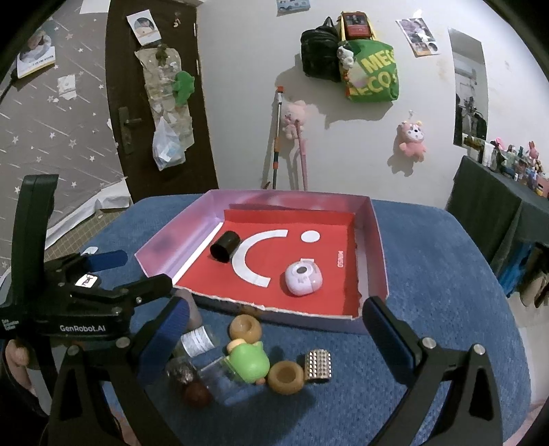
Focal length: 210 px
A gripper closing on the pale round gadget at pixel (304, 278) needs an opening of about 4.7 cm.
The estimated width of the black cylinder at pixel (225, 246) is 3.4 cm.
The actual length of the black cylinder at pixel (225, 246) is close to 5.4 cm.
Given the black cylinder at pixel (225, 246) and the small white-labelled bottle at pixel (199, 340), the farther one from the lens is the black cylinder.
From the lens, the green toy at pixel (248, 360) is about 16.6 cm away.
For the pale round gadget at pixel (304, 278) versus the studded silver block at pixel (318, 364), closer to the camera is the studded silver block.
